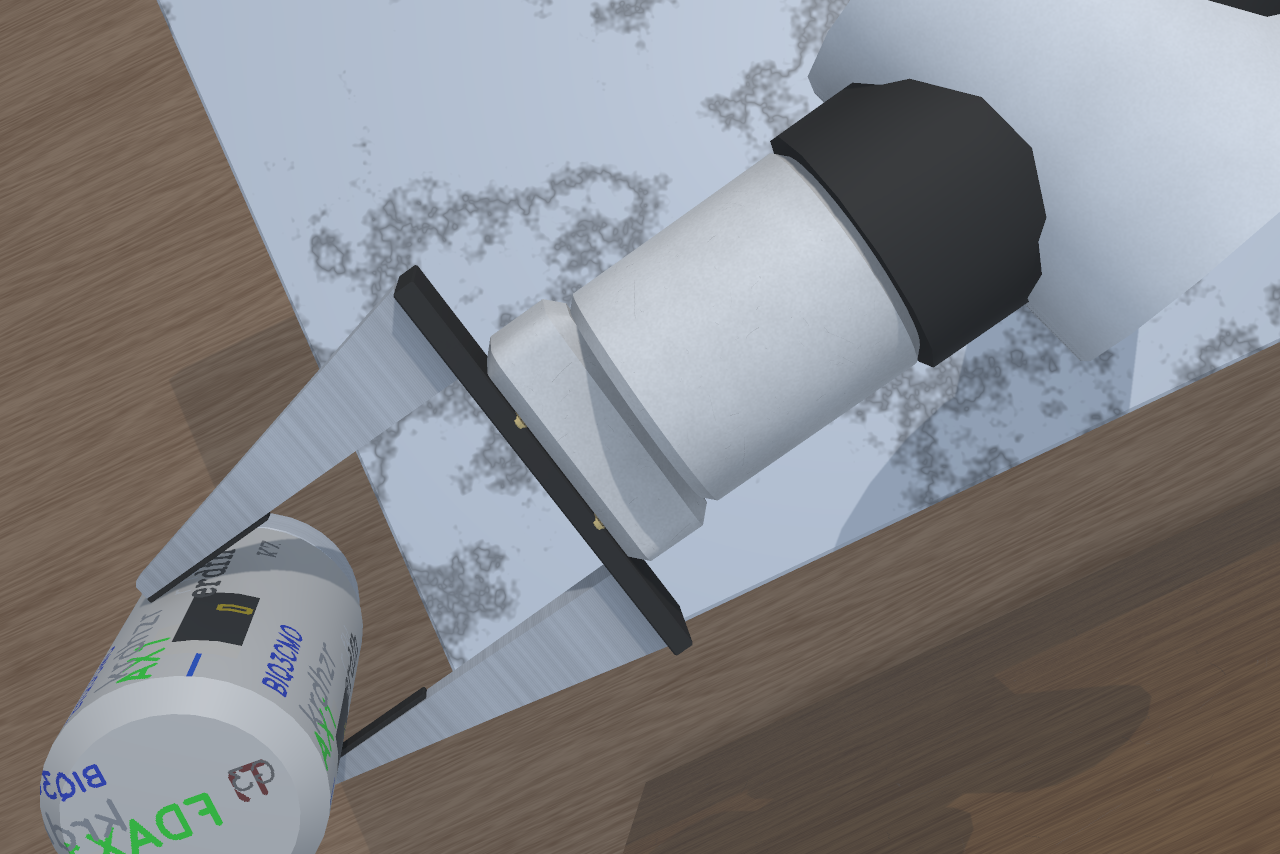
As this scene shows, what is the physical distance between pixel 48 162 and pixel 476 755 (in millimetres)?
796

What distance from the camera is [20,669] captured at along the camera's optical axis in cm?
132.2

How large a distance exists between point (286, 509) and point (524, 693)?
103.5 centimetres

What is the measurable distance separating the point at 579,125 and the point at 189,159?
2.636 ft

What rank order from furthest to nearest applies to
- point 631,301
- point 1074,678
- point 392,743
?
1. point 1074,678
2. point 392,743
3. point 631,301

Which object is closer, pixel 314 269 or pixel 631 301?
pixel 631 301

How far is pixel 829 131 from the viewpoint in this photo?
0.29 metres

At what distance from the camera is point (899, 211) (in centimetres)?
28.4

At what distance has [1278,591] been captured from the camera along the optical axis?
0.83m

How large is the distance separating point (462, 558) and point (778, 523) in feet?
0.57

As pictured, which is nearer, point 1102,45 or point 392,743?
point 1102,45

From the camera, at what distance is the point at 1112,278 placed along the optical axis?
28.4cm

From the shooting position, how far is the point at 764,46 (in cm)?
70.8

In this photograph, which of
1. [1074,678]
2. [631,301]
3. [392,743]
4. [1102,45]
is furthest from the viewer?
[1074,678]

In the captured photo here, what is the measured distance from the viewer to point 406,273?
31.5 cm

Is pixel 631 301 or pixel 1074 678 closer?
pixel 631 301

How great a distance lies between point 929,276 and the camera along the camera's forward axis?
288mm

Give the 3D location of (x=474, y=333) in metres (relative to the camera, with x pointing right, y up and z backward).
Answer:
(-0.093, 0.053, -0.704)

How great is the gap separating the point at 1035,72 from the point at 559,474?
14.6 centimetres

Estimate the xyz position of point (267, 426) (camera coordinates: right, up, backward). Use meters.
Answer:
(-0.396, 0.001, -1.328)

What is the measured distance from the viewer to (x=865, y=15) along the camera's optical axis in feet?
0.95

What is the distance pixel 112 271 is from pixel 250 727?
3.958 ft

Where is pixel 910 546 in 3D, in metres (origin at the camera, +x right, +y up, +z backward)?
(0.275, -0.122, -1.272)
